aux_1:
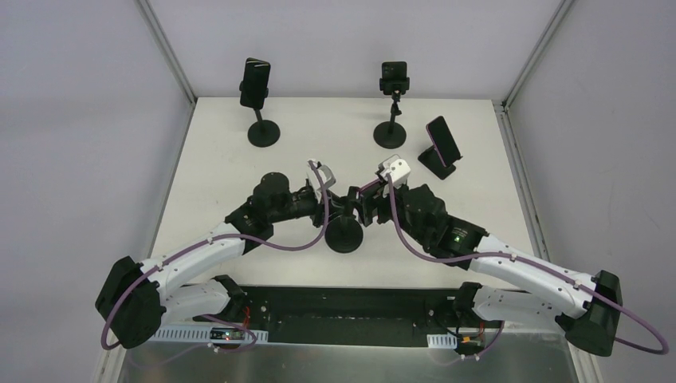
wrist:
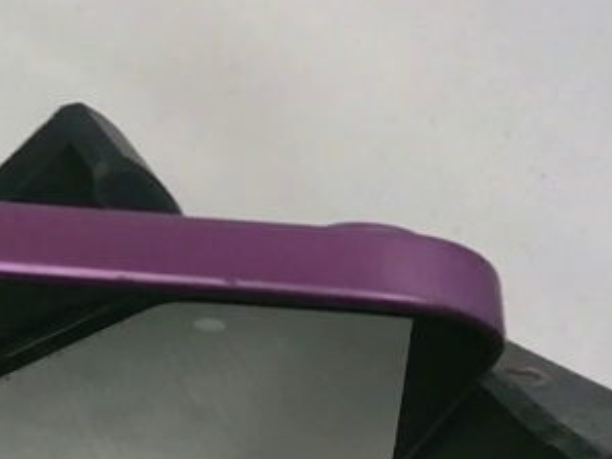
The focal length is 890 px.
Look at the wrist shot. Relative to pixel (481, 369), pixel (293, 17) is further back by 341 mm.
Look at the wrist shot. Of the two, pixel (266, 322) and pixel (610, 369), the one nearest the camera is pixel (266, 322).
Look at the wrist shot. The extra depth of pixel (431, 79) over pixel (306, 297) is 342 mm.
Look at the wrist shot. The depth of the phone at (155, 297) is 92 mm.
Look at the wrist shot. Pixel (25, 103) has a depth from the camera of 414 mm.
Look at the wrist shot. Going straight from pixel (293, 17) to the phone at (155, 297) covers 368 mm.
